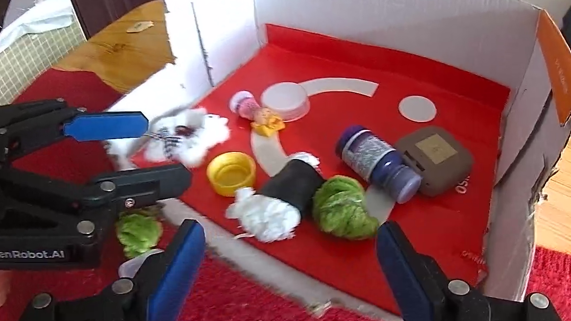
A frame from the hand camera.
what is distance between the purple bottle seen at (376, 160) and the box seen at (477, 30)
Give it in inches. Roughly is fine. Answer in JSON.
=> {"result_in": 6}
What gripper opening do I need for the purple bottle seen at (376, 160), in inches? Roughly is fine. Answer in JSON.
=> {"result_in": 1}
